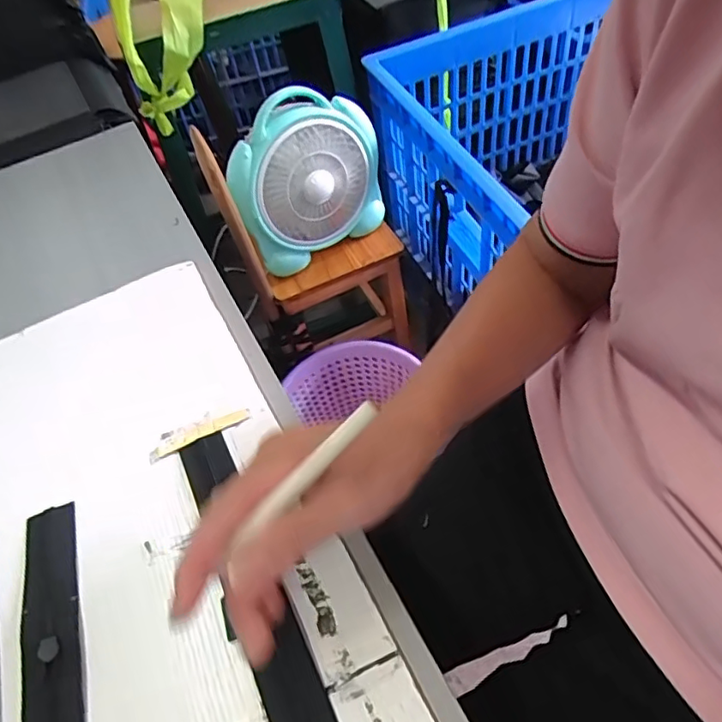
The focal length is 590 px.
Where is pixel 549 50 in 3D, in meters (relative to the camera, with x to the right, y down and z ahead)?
(0.352, -0.582, 1.111)

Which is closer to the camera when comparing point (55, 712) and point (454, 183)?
point (55, 712)

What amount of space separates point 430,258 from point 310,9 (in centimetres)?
45.7

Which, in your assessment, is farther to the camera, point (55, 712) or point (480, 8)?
point (480, 8)

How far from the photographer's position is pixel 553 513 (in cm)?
49.2

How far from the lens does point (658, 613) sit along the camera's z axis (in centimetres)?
39.8

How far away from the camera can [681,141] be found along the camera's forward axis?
0.800ft

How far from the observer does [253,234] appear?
2.791 ft

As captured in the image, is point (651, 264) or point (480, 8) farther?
point (480, 8)

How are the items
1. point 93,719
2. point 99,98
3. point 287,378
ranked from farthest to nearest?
point 287,378 → point 99,98 → point 93,719

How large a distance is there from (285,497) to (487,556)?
0.28 meters

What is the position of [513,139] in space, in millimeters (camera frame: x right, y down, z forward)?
(313, -455, 1220)

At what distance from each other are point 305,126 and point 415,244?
39.6 cm

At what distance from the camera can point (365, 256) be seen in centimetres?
94.3

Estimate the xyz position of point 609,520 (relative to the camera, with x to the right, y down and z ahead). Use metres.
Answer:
(0.172, 0.110, 0.412)

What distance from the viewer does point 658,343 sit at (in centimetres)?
29.5

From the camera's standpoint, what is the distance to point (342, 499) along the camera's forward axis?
283mm

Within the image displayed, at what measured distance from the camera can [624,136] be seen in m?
0.28

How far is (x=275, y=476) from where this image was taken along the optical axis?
0.903ft

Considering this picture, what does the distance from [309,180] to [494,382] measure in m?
0.54

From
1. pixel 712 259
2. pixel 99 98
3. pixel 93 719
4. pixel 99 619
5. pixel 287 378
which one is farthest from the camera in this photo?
pixel 287 378

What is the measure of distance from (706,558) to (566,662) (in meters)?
0.22

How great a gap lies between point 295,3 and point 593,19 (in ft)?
2.02
